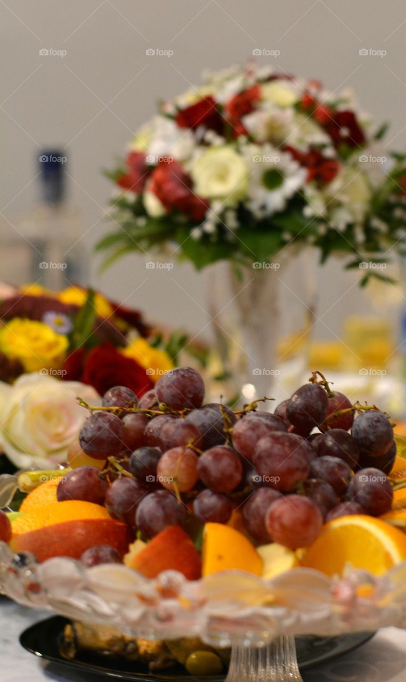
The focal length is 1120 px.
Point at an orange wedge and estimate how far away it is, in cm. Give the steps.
Position in the image: (57, 515)
Endpoints: (11, 524), (104, 506)
Size in pixels = √((104 - 11)² + (524 - 506)²) = 95 px
Actual size ≈ 5.1 cm
Distance = focal length · actual size / size in pixels = 1120 · 5.1 / 95 = 60.1 cm
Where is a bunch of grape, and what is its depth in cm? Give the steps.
Position in the image: (232, 460)
Endpoints: (71, 460), (393, 460)
Size in pixels = 393 - 71 = 322 px
Actual size ≈ 17.1 cm
Distance = focal length · actual size / size in pixels = 1120 · 17.1 / 322 = 59.5 cm
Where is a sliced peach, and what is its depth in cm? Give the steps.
Position in the image: (72, 537)
Endpoints: (11, 545), (128, 532)
Size in pixels = √((128 - 11)² + (545 - 532)²) = 118 px
Actual size ≈ 6.3 cm
Distance = focal length · actual size / size in pixels = 1120 · 6.3 / 118 = 59.8 cm
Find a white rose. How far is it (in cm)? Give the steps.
Position in the image: (220, 175)
Endpoints: (199, 156), (243, 196)
Size in pixels = √((243 - 199)² + (196 - 156)²) = 59 px
Actual size ≈ 6.3 cm
Distance = focal length · actual size / size in pixels = 1120 · 6.3 / 59 = 119.6 cm
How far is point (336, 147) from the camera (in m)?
1.211
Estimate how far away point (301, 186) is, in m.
1.168
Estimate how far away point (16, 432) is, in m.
0.868
